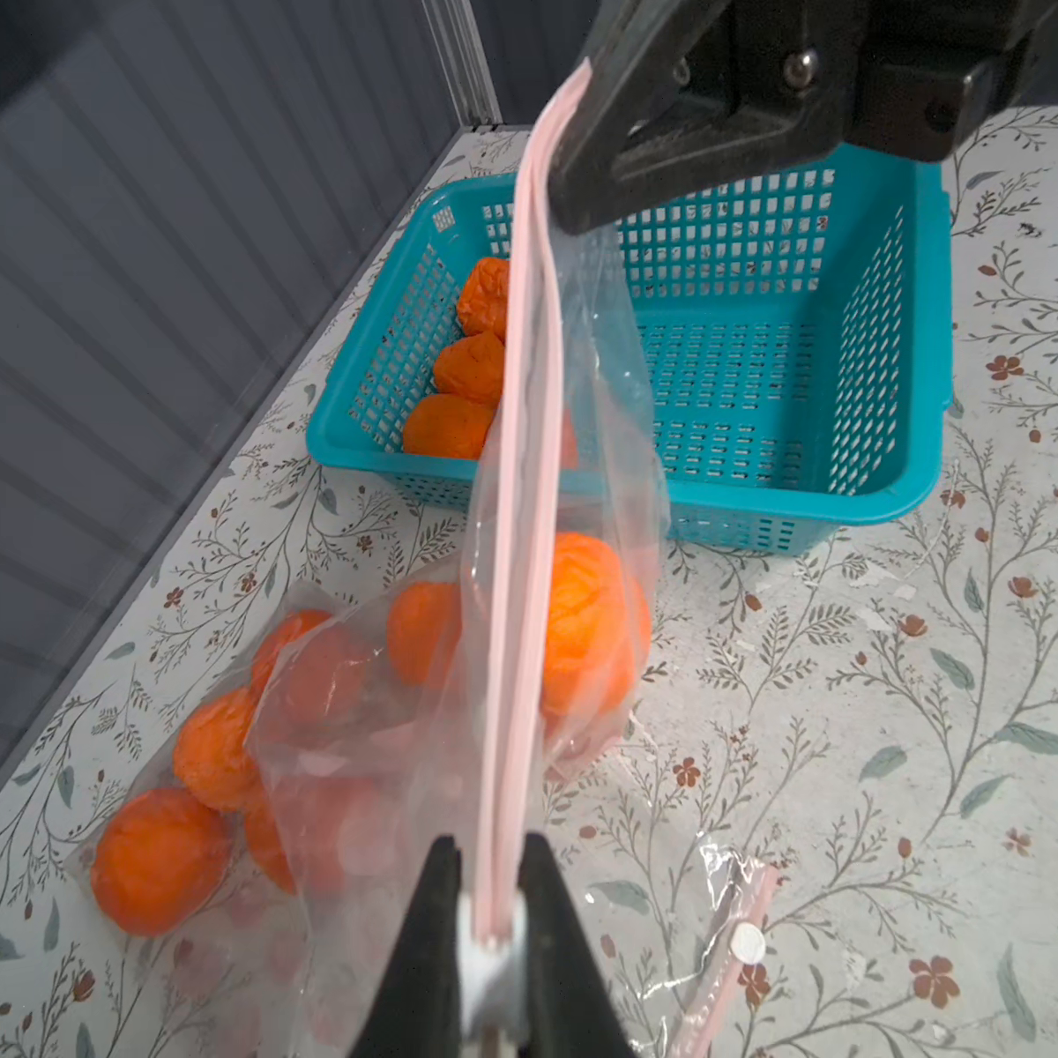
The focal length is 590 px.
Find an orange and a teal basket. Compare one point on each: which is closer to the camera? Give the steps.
Orange: at (165, 846), depth ≈ 33.3 cm
Teal basket: at (788, 273), depth ≈ 43.0 cm
Depths: 33.3 < 43.0
Answer: orange
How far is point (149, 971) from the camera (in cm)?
36.6
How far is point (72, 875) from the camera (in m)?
0.414
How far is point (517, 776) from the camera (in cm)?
8.2
